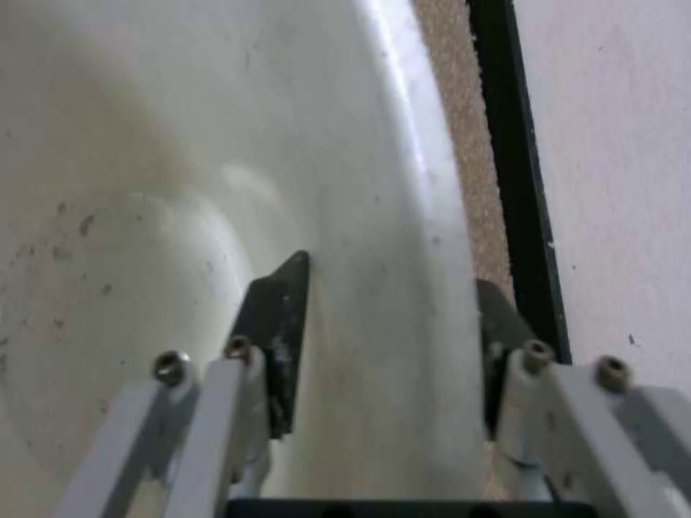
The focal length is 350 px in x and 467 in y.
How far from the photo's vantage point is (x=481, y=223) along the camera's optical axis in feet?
1.28

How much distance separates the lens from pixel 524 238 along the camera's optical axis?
1.200 feet

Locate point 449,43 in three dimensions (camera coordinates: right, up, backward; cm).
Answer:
(11.4, 18.0, -38.7)

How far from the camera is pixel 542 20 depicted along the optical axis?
1.081ft

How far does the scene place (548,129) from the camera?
0.33m

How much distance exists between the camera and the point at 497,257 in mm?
388

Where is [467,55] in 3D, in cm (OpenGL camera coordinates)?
(13.6, 17.2, -39.1)

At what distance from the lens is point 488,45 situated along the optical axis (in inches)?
14.94

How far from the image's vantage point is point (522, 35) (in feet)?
1.14

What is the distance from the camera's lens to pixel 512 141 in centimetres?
36.8
